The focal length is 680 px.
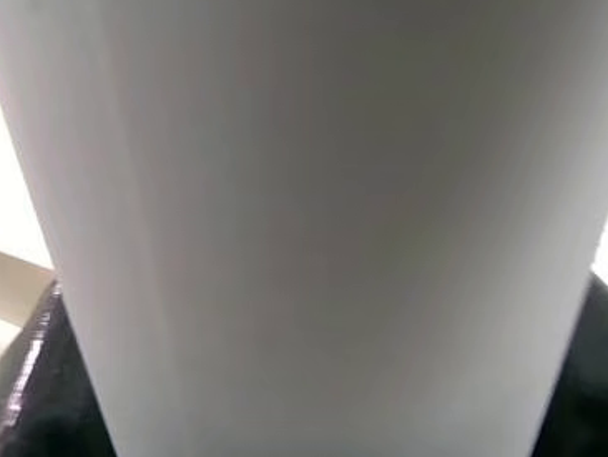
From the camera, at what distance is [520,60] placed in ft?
0.156

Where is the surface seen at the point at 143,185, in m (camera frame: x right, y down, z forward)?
(-0.013, -0.003, 0.052)

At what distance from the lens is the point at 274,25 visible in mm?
44

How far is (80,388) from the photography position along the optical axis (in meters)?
0.060

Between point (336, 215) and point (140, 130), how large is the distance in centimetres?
1.6

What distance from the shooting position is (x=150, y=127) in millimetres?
49

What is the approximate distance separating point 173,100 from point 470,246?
2.6 centimetres

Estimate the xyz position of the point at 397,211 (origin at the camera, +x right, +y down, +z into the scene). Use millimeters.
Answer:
(7, -1, 52)

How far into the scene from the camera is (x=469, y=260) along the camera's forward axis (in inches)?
2.20

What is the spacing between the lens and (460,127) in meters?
0.049

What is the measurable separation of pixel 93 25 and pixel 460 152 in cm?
2.8

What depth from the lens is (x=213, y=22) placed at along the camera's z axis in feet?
0.145

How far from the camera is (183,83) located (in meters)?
0.047

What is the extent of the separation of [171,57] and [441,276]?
2.7 cm

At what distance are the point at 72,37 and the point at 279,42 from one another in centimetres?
1.5

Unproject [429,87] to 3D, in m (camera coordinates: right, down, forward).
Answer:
(0.009, -0.010, 0.047)

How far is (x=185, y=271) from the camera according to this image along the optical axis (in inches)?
2.18

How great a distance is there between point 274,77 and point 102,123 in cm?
1.4
